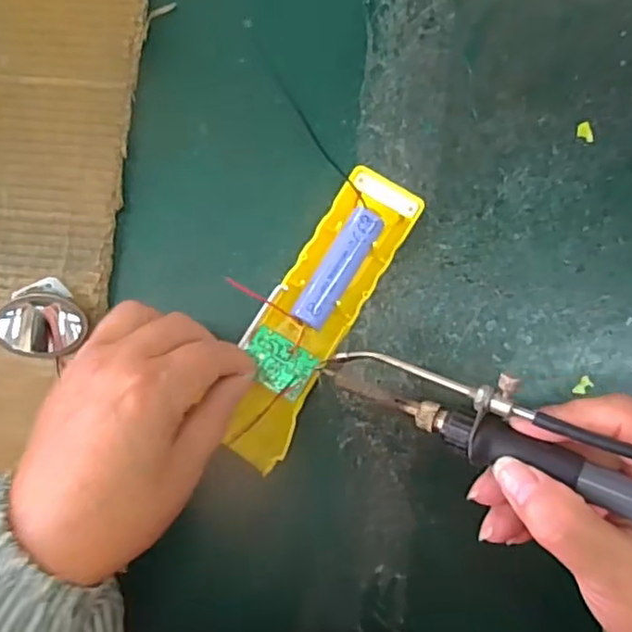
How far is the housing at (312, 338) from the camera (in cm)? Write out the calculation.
Edge pixels: (388, 179), (235, 453)
Actual span ≈ 16.1 cm
Span in the image = √((388 - 235)² + (453 - 179)²) = 314 px
Focal length ≈ 630 px
Distance from the camera = focal length · actual span / span in the image = 630 · 16.1 / 314 = 32.3 cm
